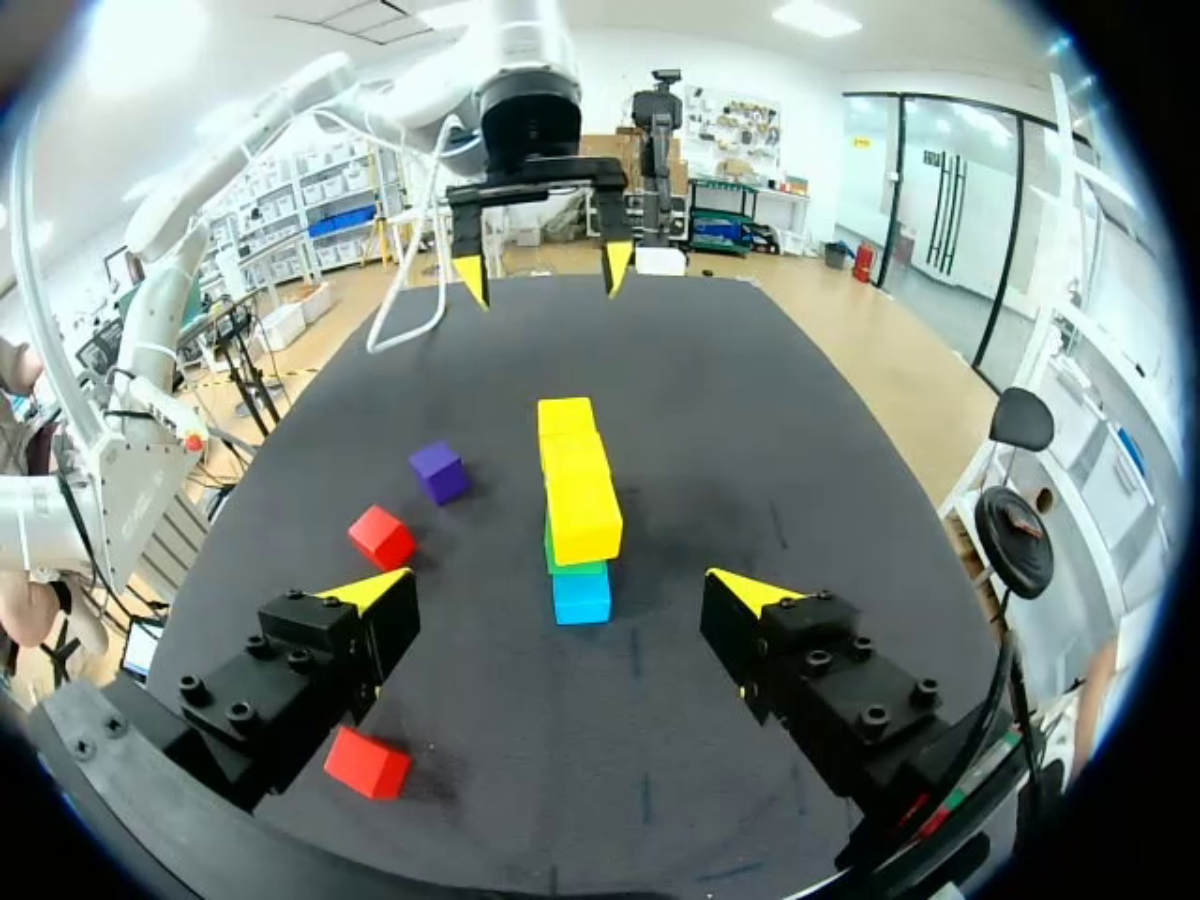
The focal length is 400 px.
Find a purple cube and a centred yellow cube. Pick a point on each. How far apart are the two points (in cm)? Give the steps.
Purple cube: pixel (439, 467), depth ≈ 27.4 cm
Centred yellow cube: pixel (585, 514), depth ≈ 16.7 cm
Difference in the image plane ≈ 10.3 cm
Depth difference = 27.4 − 16.7 = 10.7 cm
Total distance = √(difference in the image plane² + depth difference²) = √(10.3² + 10.7²) = 14.9 cm
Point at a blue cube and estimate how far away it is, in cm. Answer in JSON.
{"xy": [582, 595], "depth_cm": 20.1}
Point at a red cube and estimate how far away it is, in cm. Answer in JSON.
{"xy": [381, 535], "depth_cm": 22.9}
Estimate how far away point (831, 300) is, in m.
2.543
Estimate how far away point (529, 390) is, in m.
0.393
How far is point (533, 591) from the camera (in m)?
0.232
